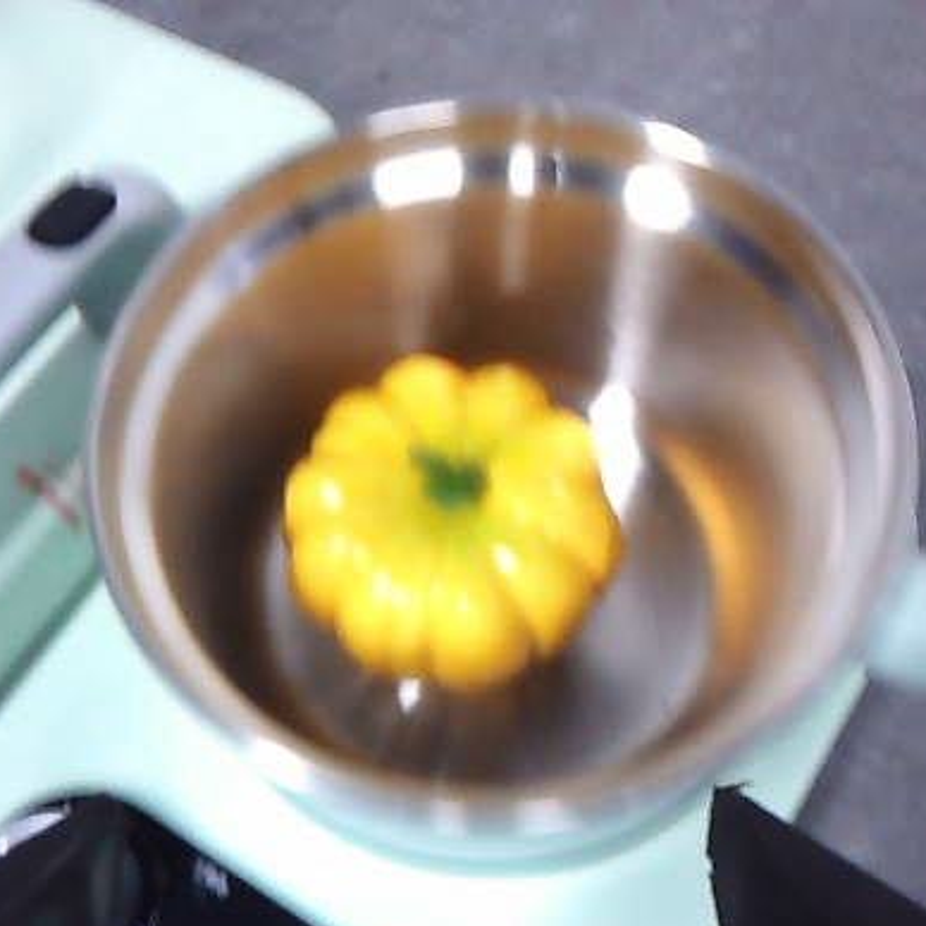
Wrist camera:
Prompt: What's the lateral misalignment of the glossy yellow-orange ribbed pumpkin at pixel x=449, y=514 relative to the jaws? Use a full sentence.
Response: The side offset from the fingertips to the glossy yellow-orange ribbed pumpkin at pixel x=449, y=514 works out to 0.008 m right.

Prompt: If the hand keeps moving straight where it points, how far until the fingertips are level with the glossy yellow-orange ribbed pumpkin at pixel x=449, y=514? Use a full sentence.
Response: The forward distance from the fingertips along the approach axis to the glossy yellow-orange ribbed pumpkin at pixel x=449, y=514 is 0.119 m.

